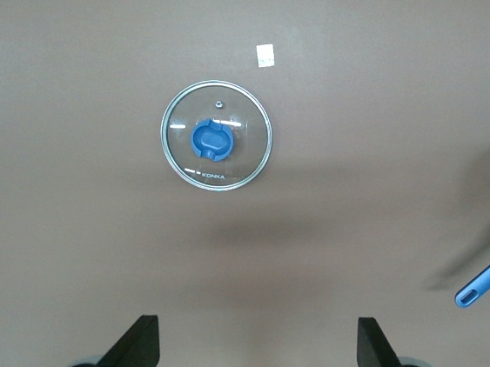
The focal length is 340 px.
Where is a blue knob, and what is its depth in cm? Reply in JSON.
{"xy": [211, 137], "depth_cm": 49.5}
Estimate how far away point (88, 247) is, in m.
0.572
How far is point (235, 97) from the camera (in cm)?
51.3
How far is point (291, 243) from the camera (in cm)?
58.7
